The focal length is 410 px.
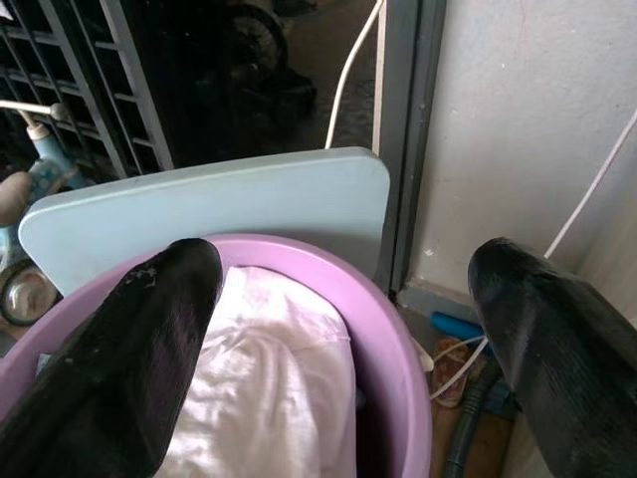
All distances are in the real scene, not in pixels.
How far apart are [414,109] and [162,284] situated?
714mm

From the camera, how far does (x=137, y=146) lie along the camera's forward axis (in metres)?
1.188

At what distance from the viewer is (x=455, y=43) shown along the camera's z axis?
0.664 meters

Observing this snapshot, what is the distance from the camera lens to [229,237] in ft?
1.296

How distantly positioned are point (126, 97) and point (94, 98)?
0.315ft

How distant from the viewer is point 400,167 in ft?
2.638

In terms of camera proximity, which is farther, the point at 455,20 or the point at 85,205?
the point at 455,20

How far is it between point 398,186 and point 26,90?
1.216 meters

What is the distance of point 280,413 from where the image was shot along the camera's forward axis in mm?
297

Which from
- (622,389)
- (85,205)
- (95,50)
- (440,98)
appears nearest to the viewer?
(622,389)

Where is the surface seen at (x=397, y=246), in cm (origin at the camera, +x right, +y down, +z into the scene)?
(17.0, 2.5, 92.8)

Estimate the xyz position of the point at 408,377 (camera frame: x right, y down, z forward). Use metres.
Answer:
(0.060, 0.100, 0.286)

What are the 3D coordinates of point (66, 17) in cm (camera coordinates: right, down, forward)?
(-61.7, -52.3, 98.4)

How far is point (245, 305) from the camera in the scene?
390 millimetres

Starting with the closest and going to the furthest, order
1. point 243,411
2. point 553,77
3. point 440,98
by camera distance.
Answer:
1. point 243,411
2. point 553,77
3. point 440,98

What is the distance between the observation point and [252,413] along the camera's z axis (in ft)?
0.962

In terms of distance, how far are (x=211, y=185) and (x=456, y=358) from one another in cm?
75.8

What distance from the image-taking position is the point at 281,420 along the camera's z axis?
0.292 m

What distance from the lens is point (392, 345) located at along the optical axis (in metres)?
0.314

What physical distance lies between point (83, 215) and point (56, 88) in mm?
1032

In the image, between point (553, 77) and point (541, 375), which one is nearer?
point (541, 375)

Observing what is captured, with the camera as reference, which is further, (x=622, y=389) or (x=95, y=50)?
(x=95, y=50)

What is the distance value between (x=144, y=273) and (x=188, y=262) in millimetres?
10
